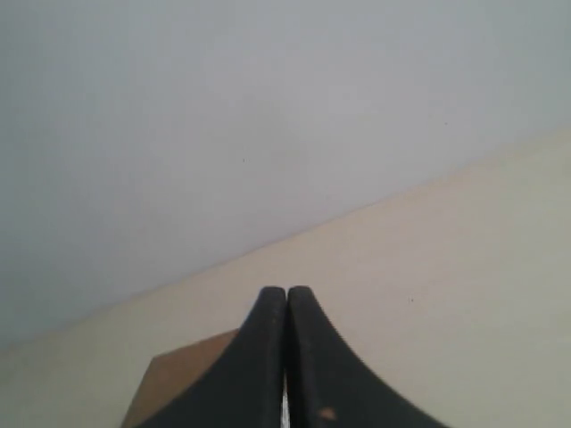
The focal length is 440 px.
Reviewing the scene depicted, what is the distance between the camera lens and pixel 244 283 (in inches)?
28.54

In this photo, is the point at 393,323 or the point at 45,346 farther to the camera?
the point at 45,346

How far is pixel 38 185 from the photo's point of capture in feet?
2.468

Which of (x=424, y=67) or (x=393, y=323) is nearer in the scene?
(x=393, y=323)

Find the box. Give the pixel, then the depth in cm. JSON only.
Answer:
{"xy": [179, 375], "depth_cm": 40.4}

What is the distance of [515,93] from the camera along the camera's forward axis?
646 mm

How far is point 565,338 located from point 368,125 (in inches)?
15.40

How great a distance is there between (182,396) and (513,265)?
0.498m

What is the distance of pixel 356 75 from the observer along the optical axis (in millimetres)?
639

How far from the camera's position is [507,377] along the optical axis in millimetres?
382

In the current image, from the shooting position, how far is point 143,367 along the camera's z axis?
25.51 inches

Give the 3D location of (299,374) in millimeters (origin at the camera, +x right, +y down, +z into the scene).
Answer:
(3, 34, 84)

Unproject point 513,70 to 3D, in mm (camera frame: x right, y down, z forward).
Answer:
(325, -179, 629)

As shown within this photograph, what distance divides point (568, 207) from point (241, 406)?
569 millimetres

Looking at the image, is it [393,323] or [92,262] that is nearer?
[393,323]

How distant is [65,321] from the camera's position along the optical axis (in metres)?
0.916

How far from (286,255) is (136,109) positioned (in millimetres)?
334

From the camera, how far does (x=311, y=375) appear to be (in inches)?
2.97
